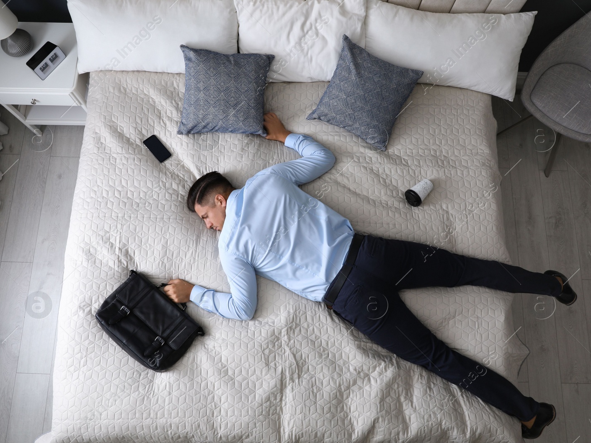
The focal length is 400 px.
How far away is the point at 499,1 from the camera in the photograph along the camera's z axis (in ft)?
6.59

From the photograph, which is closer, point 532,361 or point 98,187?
point 98,187

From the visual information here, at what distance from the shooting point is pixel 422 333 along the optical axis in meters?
1.61

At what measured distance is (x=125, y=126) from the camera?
190 cm

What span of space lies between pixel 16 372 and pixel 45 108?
1.46 m

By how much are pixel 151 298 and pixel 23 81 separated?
134cm

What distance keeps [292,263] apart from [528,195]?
1.66m

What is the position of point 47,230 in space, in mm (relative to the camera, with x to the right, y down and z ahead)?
(-1403, 49, 2253)

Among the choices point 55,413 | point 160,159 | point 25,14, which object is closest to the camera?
point 55,413

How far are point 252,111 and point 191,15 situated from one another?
0.55 m

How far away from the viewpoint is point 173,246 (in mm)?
1727

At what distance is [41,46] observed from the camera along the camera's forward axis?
207 centimetres

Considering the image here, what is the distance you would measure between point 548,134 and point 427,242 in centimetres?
143

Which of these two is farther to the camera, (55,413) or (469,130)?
(469,130)

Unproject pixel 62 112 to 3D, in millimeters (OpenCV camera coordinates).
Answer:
(-1350, -628, 2301)

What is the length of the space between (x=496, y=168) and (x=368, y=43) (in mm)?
890

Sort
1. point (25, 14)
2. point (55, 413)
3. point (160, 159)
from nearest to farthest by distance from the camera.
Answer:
point (55, 413) → point (160, 159) → point (25, 14)

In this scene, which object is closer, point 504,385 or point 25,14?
point 504,385

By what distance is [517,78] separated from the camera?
268 cm

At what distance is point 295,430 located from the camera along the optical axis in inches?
59.5

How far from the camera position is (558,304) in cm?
224

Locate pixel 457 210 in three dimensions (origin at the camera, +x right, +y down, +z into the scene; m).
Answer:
(0.74, -0.05, 1.85)

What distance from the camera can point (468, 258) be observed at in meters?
1.73
